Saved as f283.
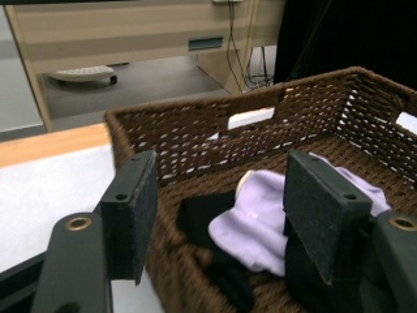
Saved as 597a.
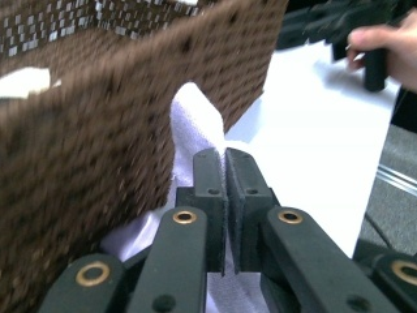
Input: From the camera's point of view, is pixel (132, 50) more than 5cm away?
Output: yes
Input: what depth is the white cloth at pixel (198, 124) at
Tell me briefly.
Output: I'd say 11.2cm.
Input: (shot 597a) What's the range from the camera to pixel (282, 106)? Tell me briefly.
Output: Roughly 32.1cm from the viewpoint.
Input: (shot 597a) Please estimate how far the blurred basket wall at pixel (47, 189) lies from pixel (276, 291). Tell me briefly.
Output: Somewhere around 9.0cm.
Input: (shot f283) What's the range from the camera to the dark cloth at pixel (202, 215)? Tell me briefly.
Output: Close to 31.7cm.
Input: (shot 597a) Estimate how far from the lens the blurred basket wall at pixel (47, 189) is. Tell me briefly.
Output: It's about 10.7cm away.
